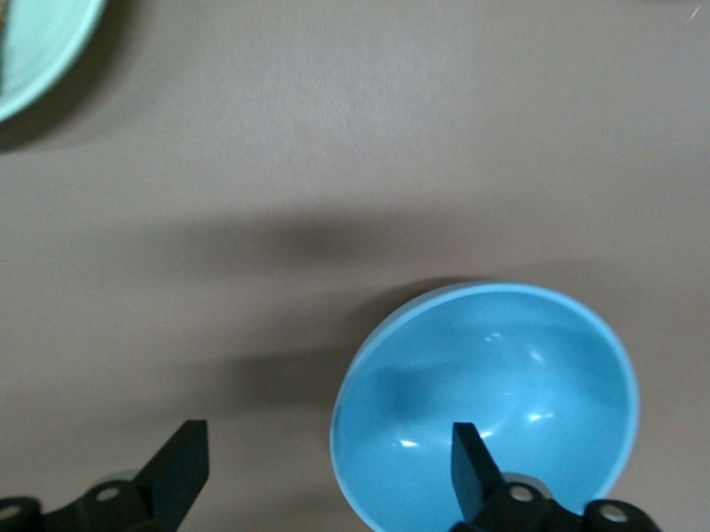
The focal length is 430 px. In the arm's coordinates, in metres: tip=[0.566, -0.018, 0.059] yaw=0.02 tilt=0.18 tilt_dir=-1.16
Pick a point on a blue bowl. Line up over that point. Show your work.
Blue bowl: pixel (488, 400)
Spot straight below the gripper: (330, 360)
Gap right in the picture ≈ 0.085 m
Gap up in the picture ≈ -0.026 m
Picture right, in the arm's axes = (cos(yaw), sin(yaw)) = (cos(0.02), sin(0.02)) = (1.000, 0.020)
Picture up, in the arm's axes = (-sin(yaw), cos(yaw)) = (-0.020, 1.000)
Move = gap right × picture right + gap up × picture up = 0.085 × (1.000, 0.020) + (-0.026) × (-0.020, 1.000) = (0.086, -0.024) m
New position = tip + move = (0.566, -0.018) + (0.086, -0.024) = (0.652, -0.042) m
Length of the move = √(0.086² + (-0.024)²) = 0.089 m
Already lined up (within 0.02 m)? 0.089 ≥ 0.02, so no
